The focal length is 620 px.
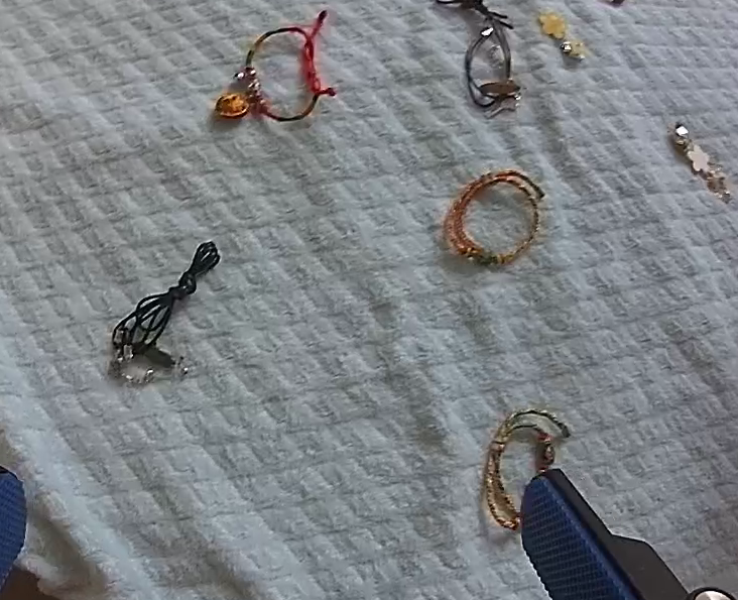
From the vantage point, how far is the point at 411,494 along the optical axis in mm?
310

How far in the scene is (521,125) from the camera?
36.4 centimetres

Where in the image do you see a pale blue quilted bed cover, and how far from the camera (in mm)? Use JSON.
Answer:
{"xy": [33, 150], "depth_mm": 328}

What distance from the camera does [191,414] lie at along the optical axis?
0.306 m

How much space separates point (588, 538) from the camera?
95 millimetres

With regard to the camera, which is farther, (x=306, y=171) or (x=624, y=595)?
(x=306, y=171)

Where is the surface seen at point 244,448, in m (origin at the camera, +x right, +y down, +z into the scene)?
(-0.062, 0.076, 0.305)

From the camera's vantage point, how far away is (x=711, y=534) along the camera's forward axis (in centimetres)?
32.1

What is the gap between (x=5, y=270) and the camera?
1.024 feet

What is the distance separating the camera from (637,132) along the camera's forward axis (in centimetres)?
37.0

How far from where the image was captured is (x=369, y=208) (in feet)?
1.125

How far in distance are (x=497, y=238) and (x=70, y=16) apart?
31.7 centimetres

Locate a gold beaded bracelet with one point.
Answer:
[516, 462]

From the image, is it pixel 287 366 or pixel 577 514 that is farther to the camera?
pixel 287 366

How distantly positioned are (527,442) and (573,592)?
0.763 ft

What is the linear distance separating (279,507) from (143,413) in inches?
3.39

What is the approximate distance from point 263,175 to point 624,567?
0.296 metres

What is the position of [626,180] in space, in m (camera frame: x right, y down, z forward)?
(0.163, -0.074, 0.360)

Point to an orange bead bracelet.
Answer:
(492,219)

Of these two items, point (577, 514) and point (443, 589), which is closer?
point (577, 514)

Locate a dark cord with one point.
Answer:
(159, 317)
